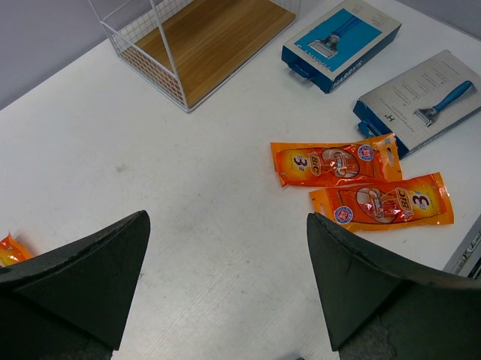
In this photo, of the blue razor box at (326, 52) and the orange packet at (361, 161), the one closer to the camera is the orange packet.
